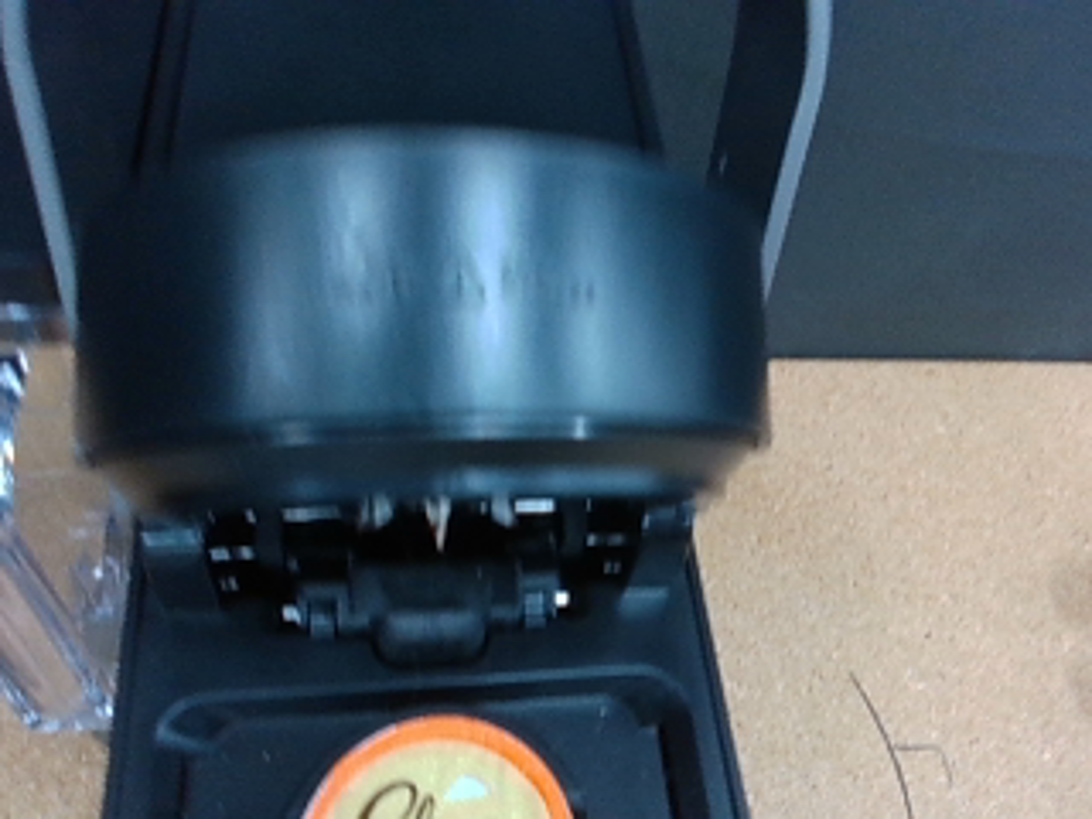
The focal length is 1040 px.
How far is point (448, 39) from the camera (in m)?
0.267
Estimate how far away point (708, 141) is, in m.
0.490
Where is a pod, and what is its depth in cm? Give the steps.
Pixel: (435, 783)
Opposite edges: (332, 766), (547, 766)
Apparent size = 547 - 332 = 215 px
Real size ~ 3.9 cm
Distance from the camera = focal length * real size / apparent size = 1040 * 3.9 / 215 = 18.9 cm
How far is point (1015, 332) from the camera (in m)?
0.615
